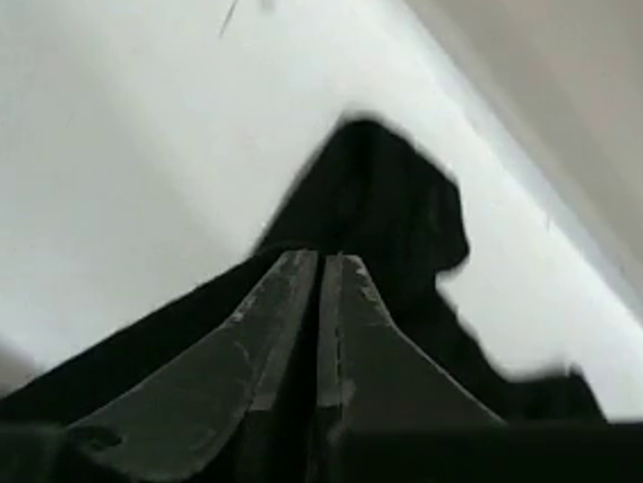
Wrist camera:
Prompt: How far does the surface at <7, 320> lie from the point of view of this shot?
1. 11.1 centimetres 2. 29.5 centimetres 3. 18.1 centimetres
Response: 2

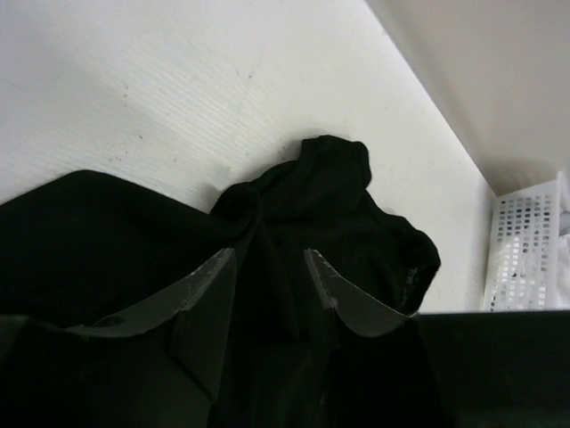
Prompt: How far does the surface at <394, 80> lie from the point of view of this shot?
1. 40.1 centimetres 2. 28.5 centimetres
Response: 1

